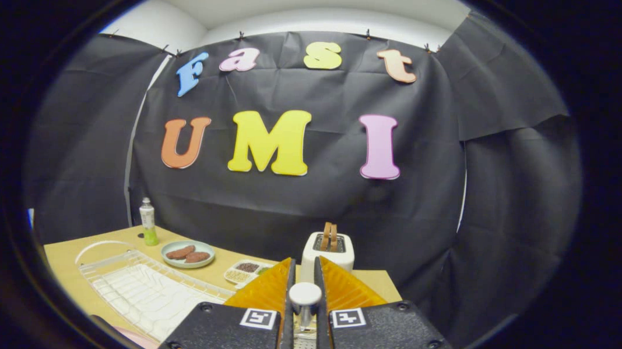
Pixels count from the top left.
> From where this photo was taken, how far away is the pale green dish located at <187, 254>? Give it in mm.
The pale green dish located at <187, 254> has a depth from the camera of 498 mm.
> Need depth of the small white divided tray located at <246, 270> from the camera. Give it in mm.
Measured from the camera, the small white divided tray located at <246, 270> is 487 mm away.
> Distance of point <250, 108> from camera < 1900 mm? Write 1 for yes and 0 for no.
1
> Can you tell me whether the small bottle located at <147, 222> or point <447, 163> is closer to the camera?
The small bottle located at <147, 222> and point <447, 163> differ in depth, and the closer of them is the small bottle located at <147, 222>.
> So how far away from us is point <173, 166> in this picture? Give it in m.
The distance between the lens and point <173, 166> is 0.759 m.
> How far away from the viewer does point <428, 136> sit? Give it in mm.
The range from the camera to point <428, 136> is 709 mm.
